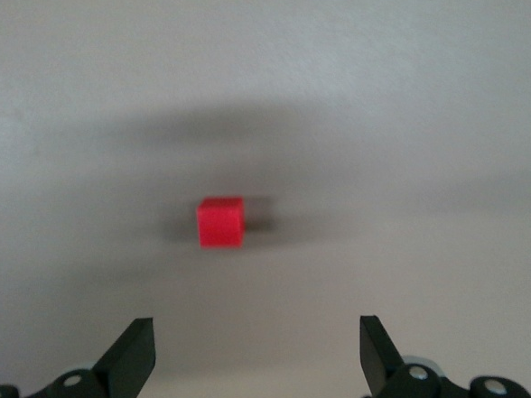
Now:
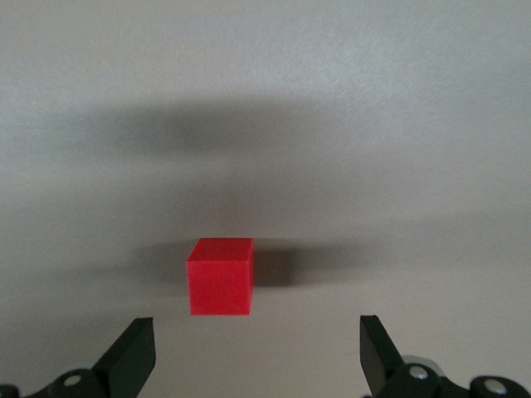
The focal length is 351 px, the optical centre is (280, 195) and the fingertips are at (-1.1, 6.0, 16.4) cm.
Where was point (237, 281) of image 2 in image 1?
[239, 225]
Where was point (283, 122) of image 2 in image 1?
[282, 118]
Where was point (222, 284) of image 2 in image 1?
[226, 226]
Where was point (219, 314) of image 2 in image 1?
[223, 246]
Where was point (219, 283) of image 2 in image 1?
[222, 225]
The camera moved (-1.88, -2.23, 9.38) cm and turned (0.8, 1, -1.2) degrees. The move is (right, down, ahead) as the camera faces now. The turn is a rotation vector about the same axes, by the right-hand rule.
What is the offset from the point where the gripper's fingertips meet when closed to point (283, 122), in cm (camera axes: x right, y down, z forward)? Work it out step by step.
Same point in image 1: (282, 118)
Lens distortion: small
Corrected for the turn = (282, 118) rotated by (-0.8, -1, 1.2) degrees = (277, 123)
Parallax in x = 277 - 283 = -6 px, too small to triangulate
Depth: about 21.0 cm
Right of the camera = (x - centre x) * depth / focal length = (283 - 280) * 21.0 / 351 = 0.2 cm
Down from the camera = (y - centre y) * depth / focal length = (122 - 195) * 21.0 / 351 = -4.4 cm
From the fingertips = (right, down, depth) - fingertips = (0.2, -4.4, 21.0) - (-1.1, 6.0, 16.4) = (1.3, -10.4, 4.6) cm
If I closed now, would that point be between the fingertips? no
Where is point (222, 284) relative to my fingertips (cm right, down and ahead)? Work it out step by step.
Same point in image 1: (226, 226)
Lens distortion: small
Corrected for the turn = (226, 226) rotated by (-0.8, -1, 1.2) degrees = (219, 230)
Parallax in y = 230 - 284 = -54 px
Pixels from centre = 230 - 195 = 35 px
Depth = (focal length * move down - pixels from centre * move ahead) / parallax = (351 * (-2.23) - 35 * 9.38) / (-54) = (-782.73 - 328.3) / (-54) = -1111.03 / (-54) = 20.6 cm
Right of the camera = (x - centre x) * depth / focal length = (222 - 280) * 20.6 / 351 = -3.4 cm
Down from the camera = (y - centre y) * depth / focal length = (284 - 195) * 20.6 / 351 = 5.2 cm
From the fingertips = (right, down, depth) - fingertips = (-3.4, 5.2, 20.6) - (-1.1, 6.0, 16.4) = (-2.3, -0.8, 4.2) cm
If I closed now, would that point be between the fingertips? no
